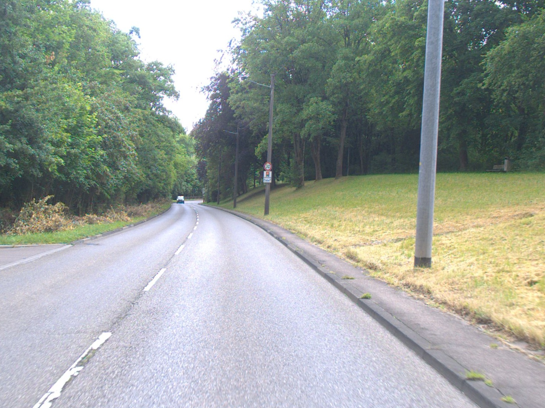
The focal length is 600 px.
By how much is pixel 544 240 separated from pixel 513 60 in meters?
21.6

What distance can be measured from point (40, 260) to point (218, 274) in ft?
16.3

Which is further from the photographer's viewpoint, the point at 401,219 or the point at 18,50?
the point at 401,219

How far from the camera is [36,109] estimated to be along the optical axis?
18578 mm

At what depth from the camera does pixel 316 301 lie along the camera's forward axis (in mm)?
9184

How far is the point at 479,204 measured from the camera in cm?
2123

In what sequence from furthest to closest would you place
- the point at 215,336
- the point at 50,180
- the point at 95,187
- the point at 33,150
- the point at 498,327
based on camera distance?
the point at 95,187
the point at 50,180
the point at 33,150
the point at 498,327
the point at 215,336

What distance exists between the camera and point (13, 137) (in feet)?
61.1

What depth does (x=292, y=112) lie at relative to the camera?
5554 centimetres

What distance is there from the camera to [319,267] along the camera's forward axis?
12.9 m

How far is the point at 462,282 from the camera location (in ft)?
31.4

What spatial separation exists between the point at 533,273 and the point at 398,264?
3.27 metres

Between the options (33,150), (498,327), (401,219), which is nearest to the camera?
(498,327)

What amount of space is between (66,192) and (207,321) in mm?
26570

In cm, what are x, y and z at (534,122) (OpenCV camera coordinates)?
(1728, -511, 4036)

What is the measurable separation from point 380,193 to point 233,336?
93.1ft

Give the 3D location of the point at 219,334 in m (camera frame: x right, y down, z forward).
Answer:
(-0.60, 1.41, 6.80)

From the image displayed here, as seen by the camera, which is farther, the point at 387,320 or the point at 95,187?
the point at 95,187

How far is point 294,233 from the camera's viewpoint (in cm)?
2488

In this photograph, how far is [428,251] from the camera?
13.4m

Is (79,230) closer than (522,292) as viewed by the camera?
No

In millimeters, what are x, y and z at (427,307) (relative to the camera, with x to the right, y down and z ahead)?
(2115, 1355, 8342)

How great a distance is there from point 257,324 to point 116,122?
2589 cm
